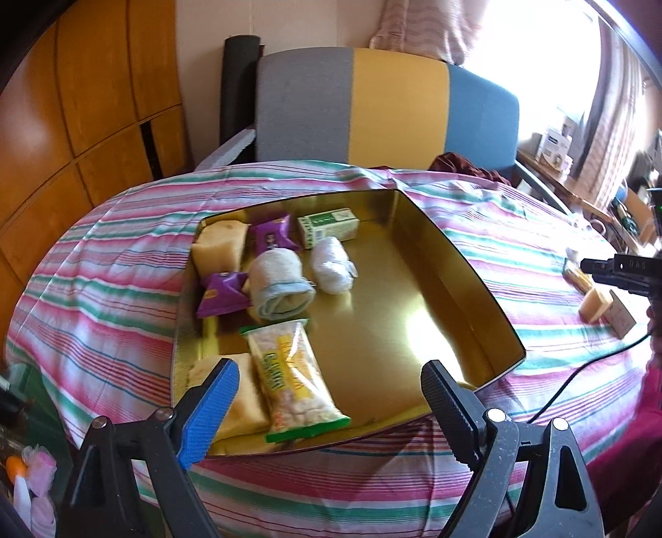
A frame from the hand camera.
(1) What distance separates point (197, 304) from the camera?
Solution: 9.2 in
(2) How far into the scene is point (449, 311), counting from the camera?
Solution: 10.0 in
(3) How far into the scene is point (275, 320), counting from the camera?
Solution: 9.3 in
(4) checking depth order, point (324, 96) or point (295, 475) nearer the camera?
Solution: point (295, 475)
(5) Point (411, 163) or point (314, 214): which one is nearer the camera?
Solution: point (314, 214)
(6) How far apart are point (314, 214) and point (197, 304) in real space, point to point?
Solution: 7.0 in
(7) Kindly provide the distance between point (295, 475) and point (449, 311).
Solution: 8.6 in
